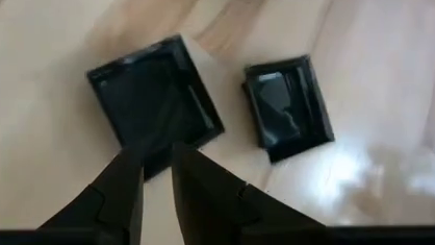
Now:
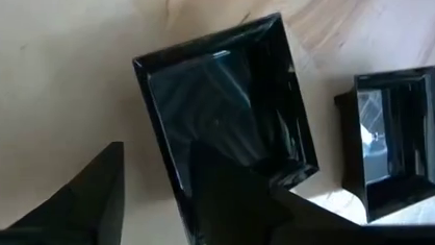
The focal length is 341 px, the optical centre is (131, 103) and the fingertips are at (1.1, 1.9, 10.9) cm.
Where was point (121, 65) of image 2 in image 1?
[80, 78]
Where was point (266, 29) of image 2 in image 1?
[172, 44]
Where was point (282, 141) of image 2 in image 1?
[201, 118]
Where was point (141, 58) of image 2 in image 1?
[90, 72]
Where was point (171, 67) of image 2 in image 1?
[111, 75]
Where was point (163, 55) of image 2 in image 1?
[104, 69]
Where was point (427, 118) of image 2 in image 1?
[310, 91]
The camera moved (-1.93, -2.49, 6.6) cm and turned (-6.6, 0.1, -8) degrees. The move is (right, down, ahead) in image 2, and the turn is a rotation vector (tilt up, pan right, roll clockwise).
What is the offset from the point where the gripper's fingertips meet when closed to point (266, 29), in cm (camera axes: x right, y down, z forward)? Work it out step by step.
Same point in image 1: (172, 44)
Lens distortion: small
Corrected for the turn = (172, 44) rotated by (6.6, -0.1, 8) degrees = (183, 9)
Disparity in x = 183 - 266 = -83 px
Pixels from centre = 183 - 131 = 52 px
Depth = (focal length * move right - pixels from centre * move ahead) / disparity = (341 * (-1.93) - 52 * 6.6) / (-83) = (-658.13 - 343.2) / (-83) = -1001.33 / (-83) = 12.1 cm
Right of the camera = (x - centre x) * depth / focal length = (266 - 131) * 12.1 / 341 = 4.8 cm
Down from the camera = (y - centre y) * depth / focal length = (29 - 103) * 12.1 / 341 = -2.6 cm
Offset = (right, down, depth) - fingertips = (4.8, -2.6, 12.1) - (1.1, 1.9, 10.9) = (3.7, -4.5, 1.2) cm
Between the fingers? no
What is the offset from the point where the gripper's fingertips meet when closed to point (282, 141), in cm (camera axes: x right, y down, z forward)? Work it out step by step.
Same point in image 1: (201, 118)
Lens distortion: small
Corrected for the turn = (201, 118) rotated by (6.6, -0.1, 8) degrees = (200, 88)
Disparity in x = 200 - 282 = -82 px
Pixels from centre = 200 - 131 = 69 px
Depth = (focal length * move right - pixels from centre * move ahead) / disparity = (341 * (-1.93) - 69 * 6.6) / (-82) = (-658.13 - 455.4) / (-82) = -1113.53 / (-82) = 13.6 cm
Right of the camera = (x - centre x) * depth / focal length = (282 - 131) * 13.6 / 341 = 6.0 cm
Down from the camera = (y - centre y) * depth / focal length = (141 - 103) * 13.6 / 341 = 1.5 cm
Offset = (right, down, depth) - fingertips = (6.0, 1.5, 13.6) - (1.1, 1.9, 10.9) = (4.9, -0.4, 2.7) cm
Between the fingers? no
